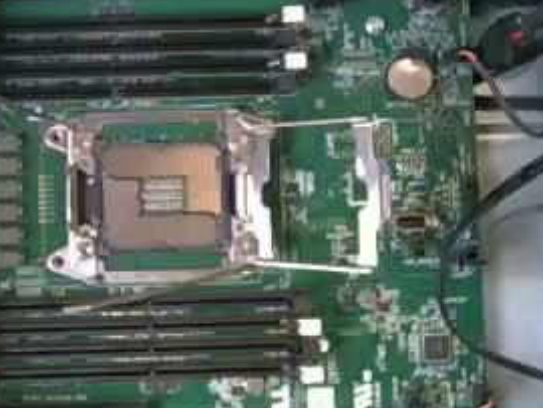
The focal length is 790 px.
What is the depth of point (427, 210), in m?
0.356
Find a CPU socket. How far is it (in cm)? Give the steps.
Position in the image: (163, 206)
Endpoints: (67, 199), (260, 193)
Apparent span = sqrt((260 - 67)^2 + (199 - 193)^2) = 193 px
Actual span ≈ 8.6 cm
Depth = focal length * actual span / apparent span = 790 * 8.6 / 193 = 35.2 cm
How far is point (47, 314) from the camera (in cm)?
35.3
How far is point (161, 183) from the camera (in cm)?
35.6
